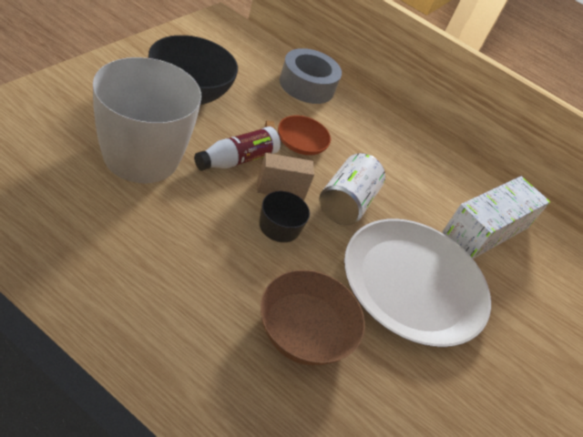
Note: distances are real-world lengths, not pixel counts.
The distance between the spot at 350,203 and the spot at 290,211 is 0.096 meters.
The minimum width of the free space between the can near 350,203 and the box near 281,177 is 0.021 meters.
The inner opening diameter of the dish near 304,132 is 0.094 meters.
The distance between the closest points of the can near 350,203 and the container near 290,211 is 0.034 meters.
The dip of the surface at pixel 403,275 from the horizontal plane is 0 deg.
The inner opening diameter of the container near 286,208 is 0.072 meters.
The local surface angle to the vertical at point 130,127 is 1 deg.
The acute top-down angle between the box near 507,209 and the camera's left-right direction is 37 deg.
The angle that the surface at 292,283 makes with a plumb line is 25 deg.
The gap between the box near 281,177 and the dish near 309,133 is 0.067 meters.
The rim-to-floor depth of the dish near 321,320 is 0.035 meters.
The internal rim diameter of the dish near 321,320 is 0.138 meters.
